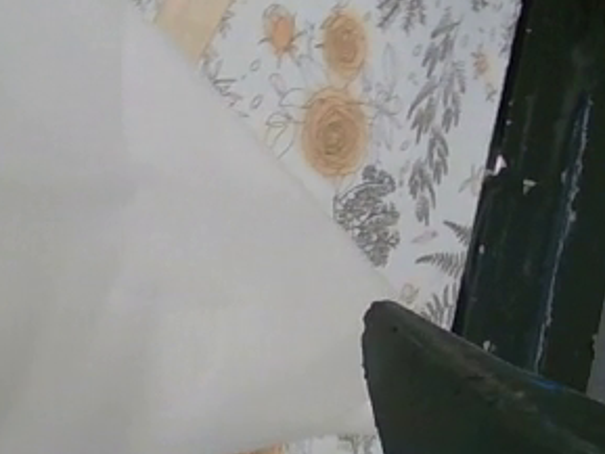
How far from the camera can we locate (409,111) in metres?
0.420

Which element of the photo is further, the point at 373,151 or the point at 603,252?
the point at 603,252

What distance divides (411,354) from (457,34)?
33.9 cm

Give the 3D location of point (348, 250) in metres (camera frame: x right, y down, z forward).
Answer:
(0.017, 0.009, 0.344)

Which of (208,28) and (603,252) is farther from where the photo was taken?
(603,252)

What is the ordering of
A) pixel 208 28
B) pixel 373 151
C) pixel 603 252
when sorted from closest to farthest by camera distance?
pixel 208 28, pixel 373 151, pixel 603 252

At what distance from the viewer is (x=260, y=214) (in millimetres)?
304

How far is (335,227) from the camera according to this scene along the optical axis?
0.337m

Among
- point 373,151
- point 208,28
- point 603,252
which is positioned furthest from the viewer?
point 603,252

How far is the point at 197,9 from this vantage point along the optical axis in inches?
13.02

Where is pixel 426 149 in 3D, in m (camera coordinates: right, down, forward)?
(0.060, -0.039, 0.429)

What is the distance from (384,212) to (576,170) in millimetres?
158

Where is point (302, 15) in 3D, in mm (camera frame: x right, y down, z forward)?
(-1, -94, 371)

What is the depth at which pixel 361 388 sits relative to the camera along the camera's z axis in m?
0.358

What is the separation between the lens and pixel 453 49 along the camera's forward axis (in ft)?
1.441

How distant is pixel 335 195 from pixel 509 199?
0.131 metres

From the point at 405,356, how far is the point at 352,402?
232mm

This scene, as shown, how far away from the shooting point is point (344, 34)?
0.389 meters

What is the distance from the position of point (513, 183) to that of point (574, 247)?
0.067 meters

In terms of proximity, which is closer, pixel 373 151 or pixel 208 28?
pixel 208 28

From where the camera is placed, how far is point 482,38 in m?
0.454

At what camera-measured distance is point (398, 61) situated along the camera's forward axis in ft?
1.356

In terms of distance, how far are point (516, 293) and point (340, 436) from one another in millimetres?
145
